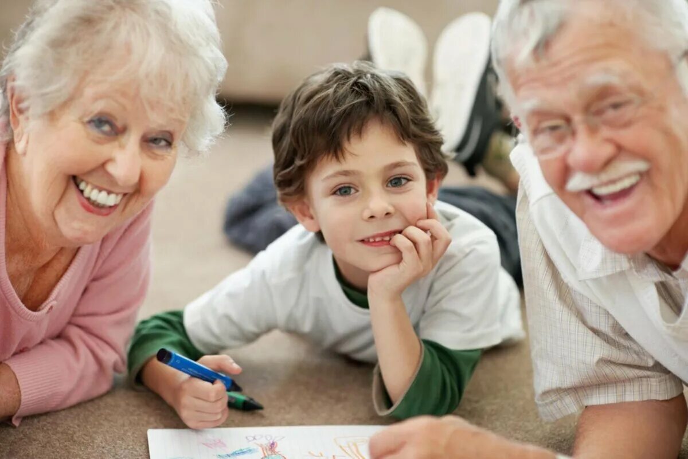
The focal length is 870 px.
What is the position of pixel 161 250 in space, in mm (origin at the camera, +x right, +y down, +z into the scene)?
(-418, 47, 2002)

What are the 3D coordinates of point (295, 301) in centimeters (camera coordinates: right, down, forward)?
(-8, 12, 145)

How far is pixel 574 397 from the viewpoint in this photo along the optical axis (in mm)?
1194

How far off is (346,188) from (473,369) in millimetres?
355

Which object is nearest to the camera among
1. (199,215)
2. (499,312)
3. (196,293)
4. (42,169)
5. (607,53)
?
(607,53)

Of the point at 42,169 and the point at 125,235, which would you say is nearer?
the point at 42,169

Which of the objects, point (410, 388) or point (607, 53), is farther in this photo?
point (410, 388)

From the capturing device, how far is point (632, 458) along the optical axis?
3.58 ft

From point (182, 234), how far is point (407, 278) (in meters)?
0.96

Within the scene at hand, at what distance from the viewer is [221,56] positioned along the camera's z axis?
1.15 metres

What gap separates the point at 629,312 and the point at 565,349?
0.11m

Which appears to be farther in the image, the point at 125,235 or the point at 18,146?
the point at 125,235

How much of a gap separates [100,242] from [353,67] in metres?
0.47

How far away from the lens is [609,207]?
956mm

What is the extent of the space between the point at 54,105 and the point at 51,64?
49mm

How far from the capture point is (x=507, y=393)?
146cm

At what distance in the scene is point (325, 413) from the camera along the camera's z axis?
137 cm

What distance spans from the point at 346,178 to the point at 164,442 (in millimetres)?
453

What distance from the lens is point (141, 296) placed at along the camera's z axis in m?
1.40

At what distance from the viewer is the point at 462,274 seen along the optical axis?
1.38 m

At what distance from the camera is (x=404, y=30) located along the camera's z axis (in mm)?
2225

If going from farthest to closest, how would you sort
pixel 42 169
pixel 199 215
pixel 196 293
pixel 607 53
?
pixel 199 215 > pixel 196 293 > pixel 42 169 > pixel 607 53

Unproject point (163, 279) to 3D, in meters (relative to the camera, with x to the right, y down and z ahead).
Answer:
(-0.38, 0.11, 1.84)
